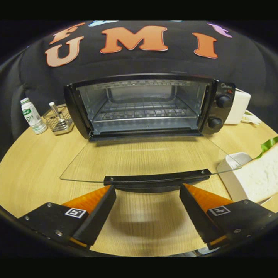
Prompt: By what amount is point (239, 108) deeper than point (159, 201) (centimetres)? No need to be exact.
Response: 12 centimeters

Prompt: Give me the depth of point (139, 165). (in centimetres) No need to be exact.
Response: 26 centimeters

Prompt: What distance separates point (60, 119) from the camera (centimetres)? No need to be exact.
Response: 39 centimeters

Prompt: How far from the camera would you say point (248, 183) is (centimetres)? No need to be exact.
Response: 16 centimeters

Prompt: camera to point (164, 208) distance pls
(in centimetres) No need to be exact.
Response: 18 centimeters

